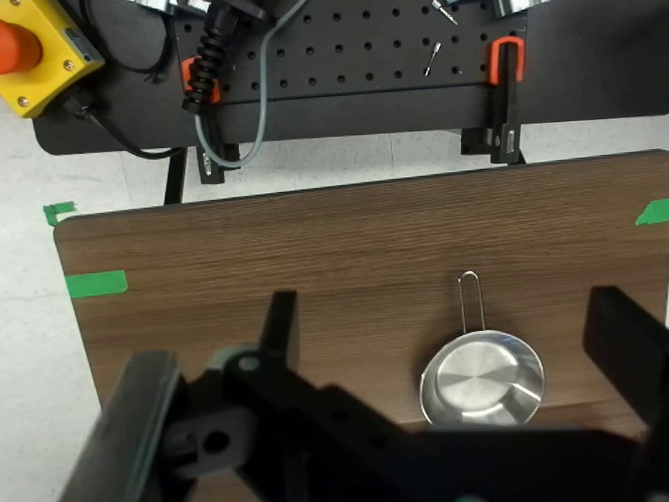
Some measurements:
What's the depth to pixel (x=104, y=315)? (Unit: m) 0.562
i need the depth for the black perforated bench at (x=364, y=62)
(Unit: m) 0.464
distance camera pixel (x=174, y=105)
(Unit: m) 0.482
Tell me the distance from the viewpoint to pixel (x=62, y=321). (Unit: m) 1.323
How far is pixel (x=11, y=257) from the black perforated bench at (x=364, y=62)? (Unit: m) 1.129
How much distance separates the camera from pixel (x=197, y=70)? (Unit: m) 0.442
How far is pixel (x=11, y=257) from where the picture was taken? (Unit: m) 1.261
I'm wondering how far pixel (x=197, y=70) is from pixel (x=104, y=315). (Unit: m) 0.278
